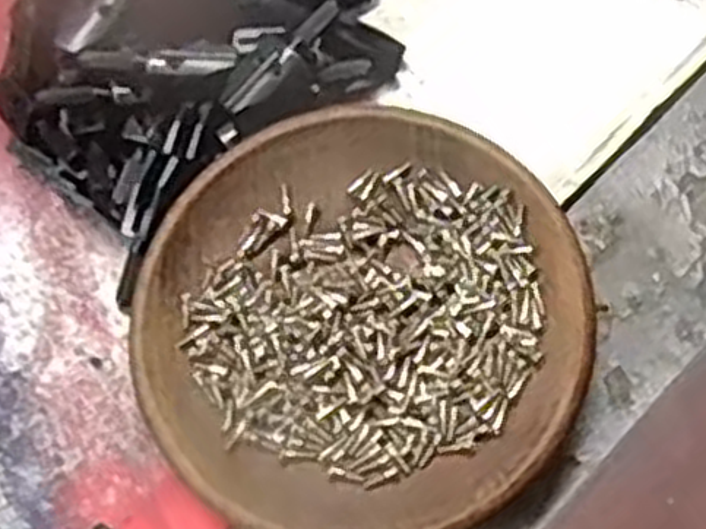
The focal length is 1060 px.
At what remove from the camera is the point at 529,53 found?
0.309 m

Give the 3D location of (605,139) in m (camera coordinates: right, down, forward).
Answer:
(0.071, -0.035, 0.293)

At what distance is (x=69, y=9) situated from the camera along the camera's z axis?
30.2cm

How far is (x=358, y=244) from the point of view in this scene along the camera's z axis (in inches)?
11.33

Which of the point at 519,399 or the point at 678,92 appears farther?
the point at 678,92

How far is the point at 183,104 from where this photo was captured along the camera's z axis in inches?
11.73

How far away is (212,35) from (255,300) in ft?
0.254

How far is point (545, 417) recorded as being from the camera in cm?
26.1

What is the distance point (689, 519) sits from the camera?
26.2cm

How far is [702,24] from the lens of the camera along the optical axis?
0.302 meters

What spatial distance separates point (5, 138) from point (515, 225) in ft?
0.485

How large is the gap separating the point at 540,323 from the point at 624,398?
0.104 ft

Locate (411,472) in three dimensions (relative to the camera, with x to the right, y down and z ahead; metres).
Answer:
(0.015, 0.053, 0.266)

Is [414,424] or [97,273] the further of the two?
[97,273]

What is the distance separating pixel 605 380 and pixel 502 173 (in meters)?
0.062

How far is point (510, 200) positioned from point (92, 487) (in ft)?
0.432

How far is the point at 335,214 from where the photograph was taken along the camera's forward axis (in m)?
0.290

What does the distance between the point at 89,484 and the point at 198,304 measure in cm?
5.3

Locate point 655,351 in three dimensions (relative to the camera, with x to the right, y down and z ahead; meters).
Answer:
(0.082, 0.024, 0.279)

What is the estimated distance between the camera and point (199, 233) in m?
0.288
